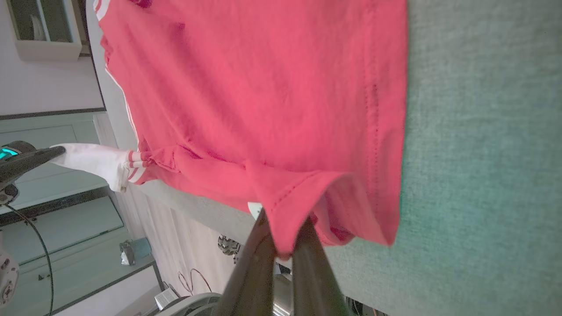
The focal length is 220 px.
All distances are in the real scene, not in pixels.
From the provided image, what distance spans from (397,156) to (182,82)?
0.18m

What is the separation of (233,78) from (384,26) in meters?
0.10

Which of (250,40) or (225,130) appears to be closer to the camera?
(250,40)

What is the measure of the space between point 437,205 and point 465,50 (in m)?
0.07

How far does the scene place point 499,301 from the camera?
10.0cm

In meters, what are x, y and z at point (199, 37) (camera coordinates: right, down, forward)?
(-0.061, -0.103, 0.160)

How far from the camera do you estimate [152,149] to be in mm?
269

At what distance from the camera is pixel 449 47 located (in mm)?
79

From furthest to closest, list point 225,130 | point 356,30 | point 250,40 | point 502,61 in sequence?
point 225,130 > point 250,40 > point 356,30 > point 502,61

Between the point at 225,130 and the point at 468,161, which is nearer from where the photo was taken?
the point at 468,161

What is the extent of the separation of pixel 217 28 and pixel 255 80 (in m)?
0.05

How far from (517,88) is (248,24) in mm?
130

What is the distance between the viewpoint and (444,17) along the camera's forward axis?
0.08 meters

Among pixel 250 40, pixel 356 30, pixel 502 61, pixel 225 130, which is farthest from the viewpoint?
pixel 225 130

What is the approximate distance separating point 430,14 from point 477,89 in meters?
0.03

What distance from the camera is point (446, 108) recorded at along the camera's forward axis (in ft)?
0.28

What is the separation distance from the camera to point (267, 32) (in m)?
0.12

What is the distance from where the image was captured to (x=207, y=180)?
18.8cm

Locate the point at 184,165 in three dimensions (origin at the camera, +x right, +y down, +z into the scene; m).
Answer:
(-0.091, -0.009, 0.204)

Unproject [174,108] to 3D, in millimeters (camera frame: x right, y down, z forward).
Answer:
(-103, -65, 208)

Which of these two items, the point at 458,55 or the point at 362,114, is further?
the point at 362,114

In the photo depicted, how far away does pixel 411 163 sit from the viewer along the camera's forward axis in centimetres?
10.2

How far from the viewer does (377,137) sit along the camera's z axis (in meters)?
0.10
